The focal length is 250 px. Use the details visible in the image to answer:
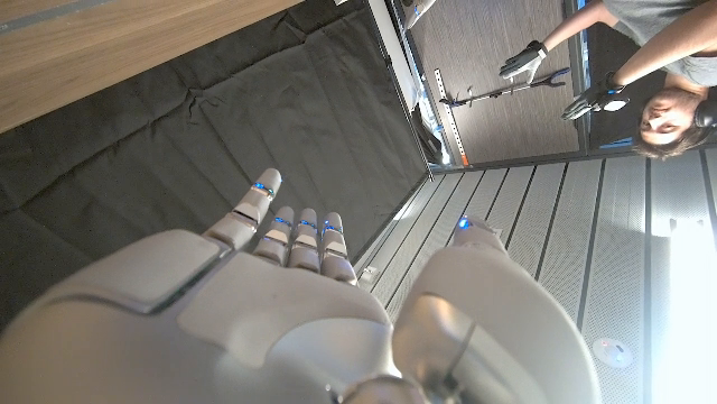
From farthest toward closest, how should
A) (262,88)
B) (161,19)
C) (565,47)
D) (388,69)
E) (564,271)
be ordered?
(565,47) > (564,271) > (388,69) > (262,88) > (161,19)

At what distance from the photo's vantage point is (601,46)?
1.517 meters

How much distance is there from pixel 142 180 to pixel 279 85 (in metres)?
0.457

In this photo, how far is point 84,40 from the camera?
1.107ft

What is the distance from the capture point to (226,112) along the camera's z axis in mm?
719

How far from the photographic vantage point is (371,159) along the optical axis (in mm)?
1091

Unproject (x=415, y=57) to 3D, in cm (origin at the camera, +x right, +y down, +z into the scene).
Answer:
(51.8, -116.9, 209.1)

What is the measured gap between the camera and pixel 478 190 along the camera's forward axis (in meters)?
2.225

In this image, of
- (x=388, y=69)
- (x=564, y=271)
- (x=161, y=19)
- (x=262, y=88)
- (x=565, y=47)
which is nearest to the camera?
(x=161, y=19)

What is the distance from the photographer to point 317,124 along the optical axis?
0.916m

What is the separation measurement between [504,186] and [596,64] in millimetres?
889

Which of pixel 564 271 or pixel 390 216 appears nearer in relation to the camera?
pixel 390 216

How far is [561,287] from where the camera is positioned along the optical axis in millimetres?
1313

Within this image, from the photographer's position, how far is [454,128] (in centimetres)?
231.5

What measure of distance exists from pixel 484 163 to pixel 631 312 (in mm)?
1535

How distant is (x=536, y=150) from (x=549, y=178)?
11.36 inches

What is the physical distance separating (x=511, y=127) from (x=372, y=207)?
165.5 cm

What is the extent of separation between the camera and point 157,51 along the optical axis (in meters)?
0.476

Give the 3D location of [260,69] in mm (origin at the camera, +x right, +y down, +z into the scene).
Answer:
(-286, -395, 763)

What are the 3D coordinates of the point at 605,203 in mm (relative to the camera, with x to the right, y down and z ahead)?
(1550, -25, 1527)

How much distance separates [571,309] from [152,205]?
68.95 inches

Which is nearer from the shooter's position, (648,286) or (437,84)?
(648,286)

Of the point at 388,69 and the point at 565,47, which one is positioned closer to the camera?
the point at 388,69
